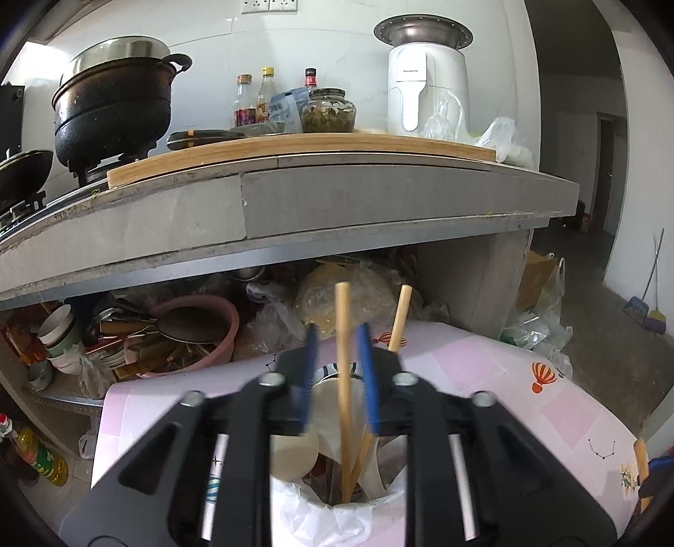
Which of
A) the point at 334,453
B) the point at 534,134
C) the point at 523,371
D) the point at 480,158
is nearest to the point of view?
the point at 334,453

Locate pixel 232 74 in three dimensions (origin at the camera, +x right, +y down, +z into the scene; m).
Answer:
(-0.306, -0.554, 0.542)

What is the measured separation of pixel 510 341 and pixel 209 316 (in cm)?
79.0

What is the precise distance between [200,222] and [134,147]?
352mm

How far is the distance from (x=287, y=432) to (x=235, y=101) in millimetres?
758

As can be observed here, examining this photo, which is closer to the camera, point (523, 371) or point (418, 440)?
point (418, 440)

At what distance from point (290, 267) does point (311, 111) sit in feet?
1.25

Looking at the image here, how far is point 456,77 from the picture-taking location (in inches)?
18.30

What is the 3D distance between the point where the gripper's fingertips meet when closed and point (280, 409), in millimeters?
64

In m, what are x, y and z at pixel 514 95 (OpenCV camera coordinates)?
(0.822, -0.809, 0.796)

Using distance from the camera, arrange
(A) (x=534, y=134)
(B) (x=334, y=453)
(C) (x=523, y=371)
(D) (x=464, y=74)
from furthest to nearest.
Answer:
(A) (x=534, y=134)
(D) (x=464, y=74)
(C) (x=523, y=371)
(B) (x=334, y=453)

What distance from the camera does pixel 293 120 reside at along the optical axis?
1.748 ft

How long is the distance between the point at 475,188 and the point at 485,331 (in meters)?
0.37

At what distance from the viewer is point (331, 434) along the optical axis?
156 millimetres

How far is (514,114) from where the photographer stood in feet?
2.76

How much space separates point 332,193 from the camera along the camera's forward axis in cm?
21.9

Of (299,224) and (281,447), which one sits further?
(299,224)

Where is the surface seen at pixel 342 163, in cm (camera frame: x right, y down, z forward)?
(0.3, -9.0, 21.0)

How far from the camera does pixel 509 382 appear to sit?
12.48 inches

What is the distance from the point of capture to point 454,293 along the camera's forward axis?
1.696ft

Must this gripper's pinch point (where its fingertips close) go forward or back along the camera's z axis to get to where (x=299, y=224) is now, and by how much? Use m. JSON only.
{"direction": "forward", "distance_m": 0.091}

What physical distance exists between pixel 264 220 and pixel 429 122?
15.13 inches

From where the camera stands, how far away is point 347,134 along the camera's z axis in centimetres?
21.6

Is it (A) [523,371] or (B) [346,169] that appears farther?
(A) [523,371]

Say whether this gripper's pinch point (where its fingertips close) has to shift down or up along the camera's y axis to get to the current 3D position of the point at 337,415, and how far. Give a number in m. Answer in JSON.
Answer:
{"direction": "down", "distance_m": 0.066}

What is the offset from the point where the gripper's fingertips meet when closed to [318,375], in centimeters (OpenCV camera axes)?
(-1.4, 3.9, 3.6)

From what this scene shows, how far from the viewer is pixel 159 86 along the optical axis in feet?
0.97
